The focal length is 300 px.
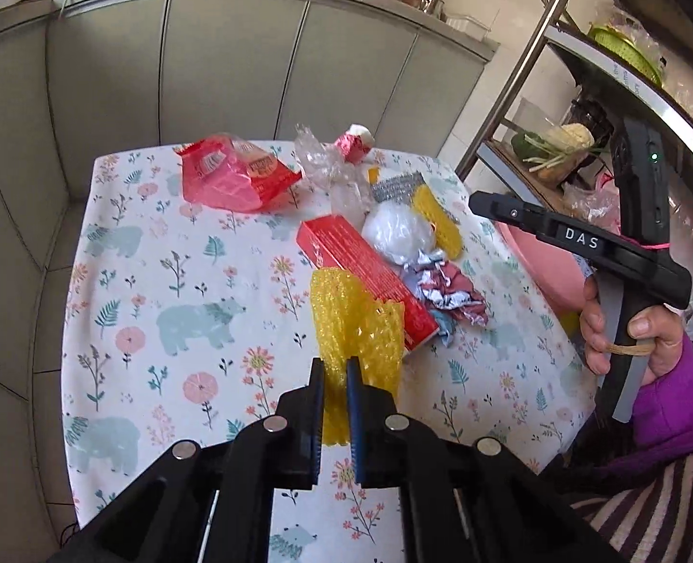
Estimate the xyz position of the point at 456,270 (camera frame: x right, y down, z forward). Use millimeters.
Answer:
(93, -9, 240)

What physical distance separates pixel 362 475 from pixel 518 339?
282 millimetres

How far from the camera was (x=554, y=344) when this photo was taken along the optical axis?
0.292 metres

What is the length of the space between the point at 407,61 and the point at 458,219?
2.728 feet

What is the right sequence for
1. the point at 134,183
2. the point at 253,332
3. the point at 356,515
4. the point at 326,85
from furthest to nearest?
the point at 326,85
the point at 134,183
the point at 253,332
the point at 356,515

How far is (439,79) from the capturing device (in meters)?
0.924

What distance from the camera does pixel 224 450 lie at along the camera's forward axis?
6.9cm

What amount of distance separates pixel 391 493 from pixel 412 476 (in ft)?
0.435

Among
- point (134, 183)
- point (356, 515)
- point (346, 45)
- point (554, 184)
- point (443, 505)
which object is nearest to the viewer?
point (443, 505)

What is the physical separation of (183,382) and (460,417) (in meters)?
0.201

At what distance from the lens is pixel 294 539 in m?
0.119

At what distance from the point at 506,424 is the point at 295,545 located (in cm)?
19.2

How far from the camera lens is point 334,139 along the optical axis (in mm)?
1034

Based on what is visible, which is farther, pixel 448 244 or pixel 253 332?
pixel 448 244

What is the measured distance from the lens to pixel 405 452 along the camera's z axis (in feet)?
0.218

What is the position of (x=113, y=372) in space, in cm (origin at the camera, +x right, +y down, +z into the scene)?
(-15.0, 5.7, 14.2)

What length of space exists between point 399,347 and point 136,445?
0.163m

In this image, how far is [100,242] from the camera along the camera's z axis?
188 millimetres

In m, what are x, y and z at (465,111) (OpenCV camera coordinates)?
(0.529, -0.749, 1.078)

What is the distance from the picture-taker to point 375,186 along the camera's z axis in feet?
1.089

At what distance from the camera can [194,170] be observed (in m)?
0.259

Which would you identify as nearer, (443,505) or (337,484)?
(443,505)

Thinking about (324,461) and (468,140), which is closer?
(324,461)
